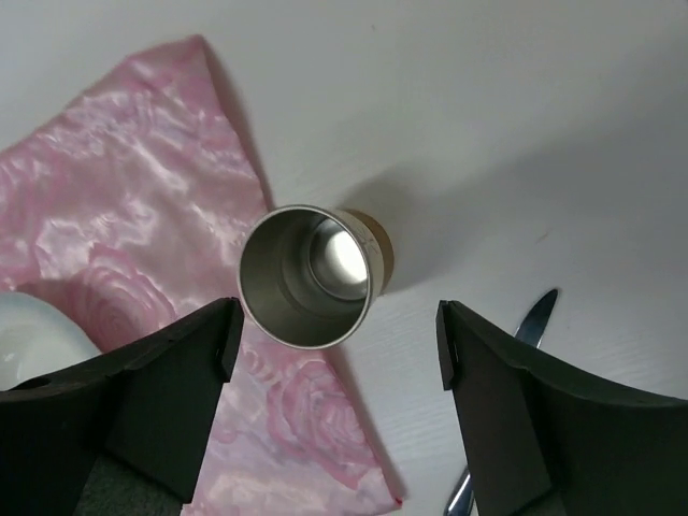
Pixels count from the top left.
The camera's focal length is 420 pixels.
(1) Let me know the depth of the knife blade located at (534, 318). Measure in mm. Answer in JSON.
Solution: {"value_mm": 267}
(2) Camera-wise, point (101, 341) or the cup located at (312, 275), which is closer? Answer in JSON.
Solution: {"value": "cup located at (312, 275)"}
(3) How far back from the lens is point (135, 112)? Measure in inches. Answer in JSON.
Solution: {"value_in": 12.4}
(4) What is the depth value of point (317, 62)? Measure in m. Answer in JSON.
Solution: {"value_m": 0.285}
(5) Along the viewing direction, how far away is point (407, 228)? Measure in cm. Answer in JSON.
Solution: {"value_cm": 28.3}
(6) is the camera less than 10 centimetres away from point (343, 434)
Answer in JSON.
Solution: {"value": false}
